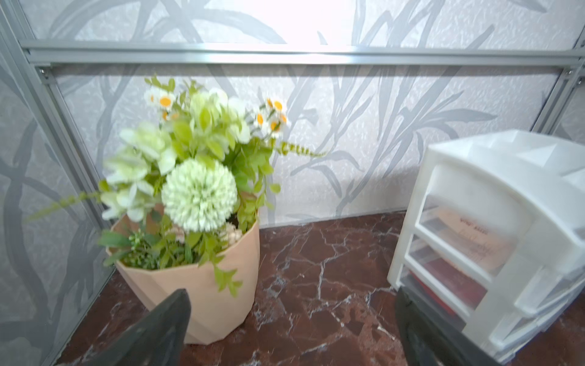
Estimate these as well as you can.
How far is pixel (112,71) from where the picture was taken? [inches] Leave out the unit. 15
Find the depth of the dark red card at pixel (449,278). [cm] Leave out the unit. 31
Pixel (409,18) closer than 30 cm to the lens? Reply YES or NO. NO
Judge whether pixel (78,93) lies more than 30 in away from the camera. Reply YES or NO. NO
